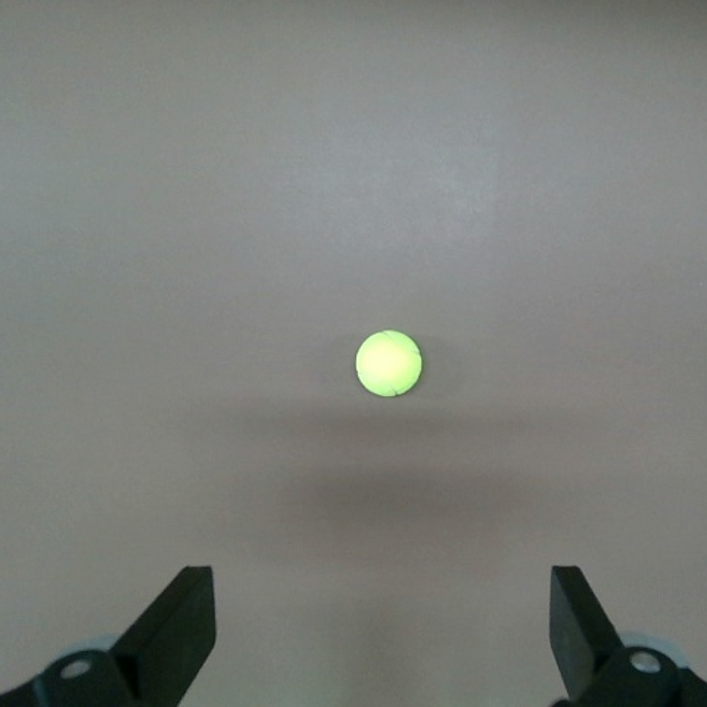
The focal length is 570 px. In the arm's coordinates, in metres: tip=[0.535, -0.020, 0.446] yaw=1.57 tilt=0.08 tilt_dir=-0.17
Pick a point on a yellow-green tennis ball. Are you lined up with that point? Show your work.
Yellow-green tennis ball: pixel (388, 357)
Going straight down, the gripper lands at: (415, 353)
Offset right in the image ≈ -0.027 m
Offset up in the image ≈ -0.002 m
Image right, in the arm's axes = (cos(yaw), sin(yaw)) = (cos(1.57), sin(1.57)) = (0.001, 1.000)
Image up, in the arm's axes = (-sin(yaw), cos(yaw)) = (-1.000, 0.001)
Move = offset right · image right + offset up · image up = -0.027 · (0.001, 1.000) + (-0.002) · (-1.000, 0.001) = (0.002, -0.027) m
New position = tip + move = (0.535, -0.020) + (0.002, -0.027) = (0.537, -0.047) m
Length of the move = √(0.002² + (-0.027)²) = 0.027 m
Lined up (within 0.02 m)? 0.027 ≥ 0.02, so no
